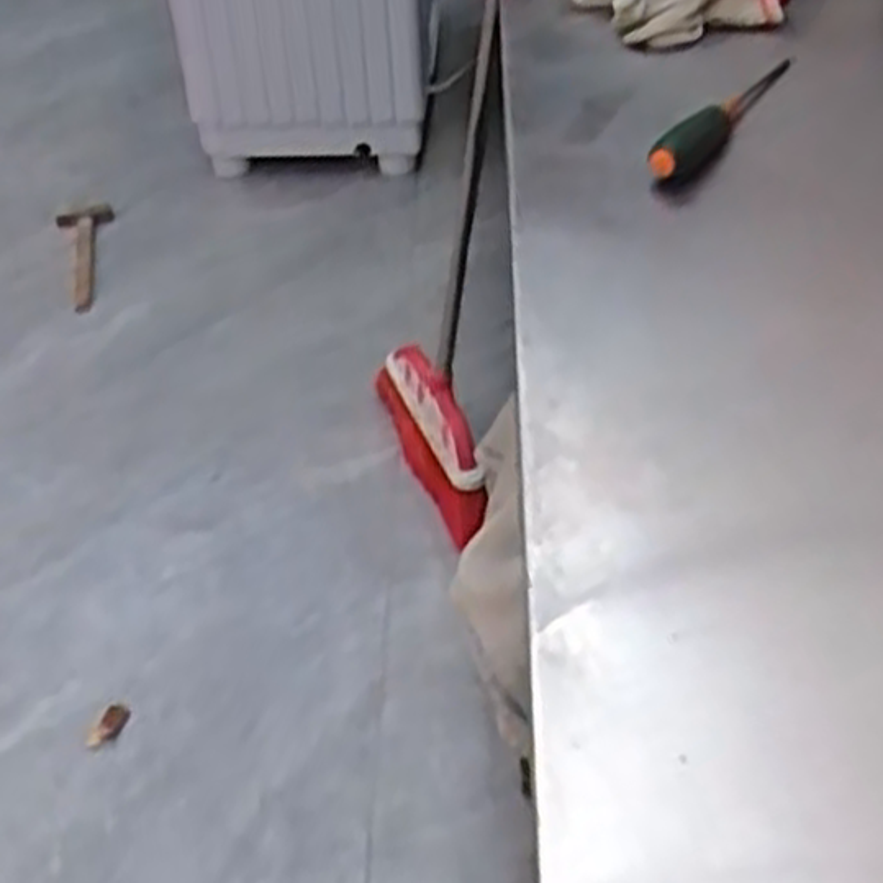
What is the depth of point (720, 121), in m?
0.963
